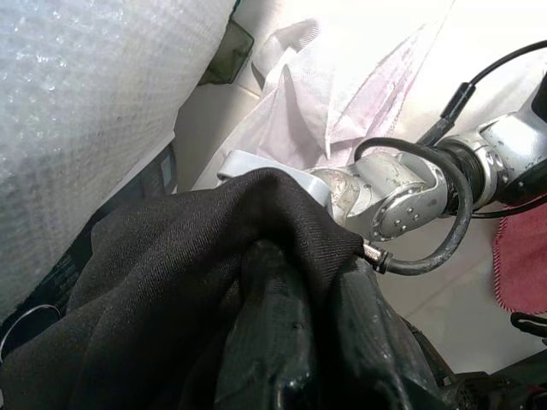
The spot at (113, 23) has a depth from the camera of 164 mm.
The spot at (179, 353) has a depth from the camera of 86 mm.
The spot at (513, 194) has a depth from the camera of 258 mm.
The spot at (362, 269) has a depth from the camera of 73 mm.
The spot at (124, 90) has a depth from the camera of 197 mm.
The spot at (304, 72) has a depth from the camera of 366 mm.
